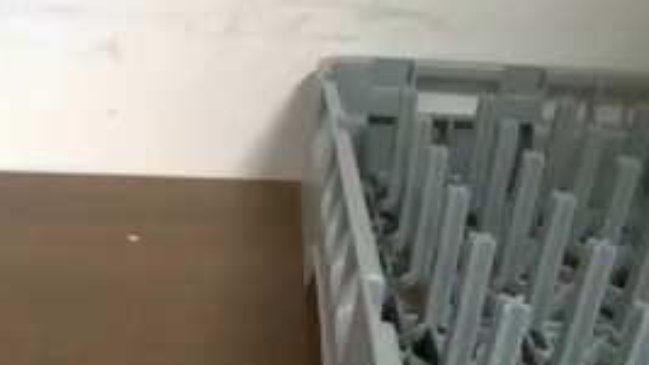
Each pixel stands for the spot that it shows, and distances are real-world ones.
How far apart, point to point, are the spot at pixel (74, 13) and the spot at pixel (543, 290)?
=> 36.9 centimeters
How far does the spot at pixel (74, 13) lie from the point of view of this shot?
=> 56.2 centimeters
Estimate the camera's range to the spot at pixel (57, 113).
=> 58.8 centimeters
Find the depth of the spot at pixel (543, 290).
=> 43.0 centimeters
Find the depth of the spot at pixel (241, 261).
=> 50.1 centimeters
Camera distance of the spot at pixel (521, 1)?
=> 58.7 centimeters
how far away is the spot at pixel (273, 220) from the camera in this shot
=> 56.0 centimeters
